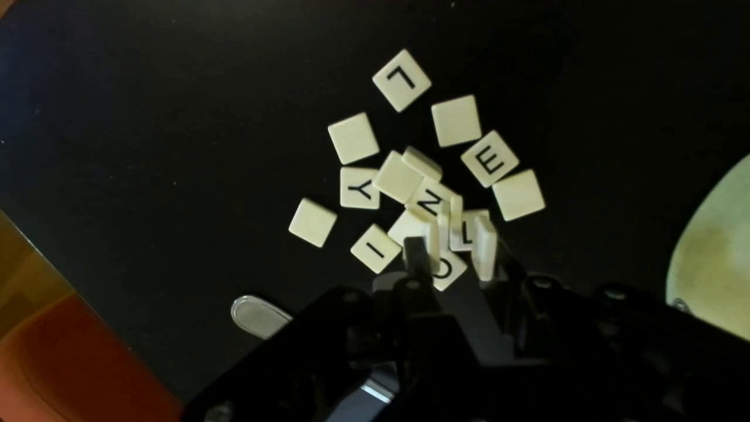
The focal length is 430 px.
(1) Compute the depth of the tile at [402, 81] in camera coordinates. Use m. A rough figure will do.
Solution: 0.18 m
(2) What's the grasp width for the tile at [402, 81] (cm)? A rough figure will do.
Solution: 2 cm
